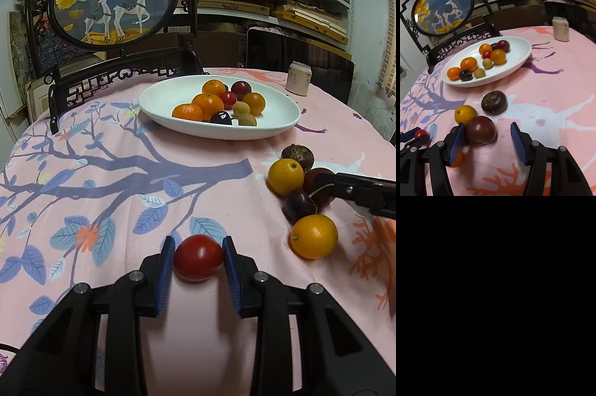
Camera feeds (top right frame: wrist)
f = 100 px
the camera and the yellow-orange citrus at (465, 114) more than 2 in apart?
Yes

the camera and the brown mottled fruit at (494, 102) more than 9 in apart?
No

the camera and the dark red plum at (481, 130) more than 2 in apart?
Yes

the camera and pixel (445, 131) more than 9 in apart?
No

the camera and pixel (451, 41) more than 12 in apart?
Yes

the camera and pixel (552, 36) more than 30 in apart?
No

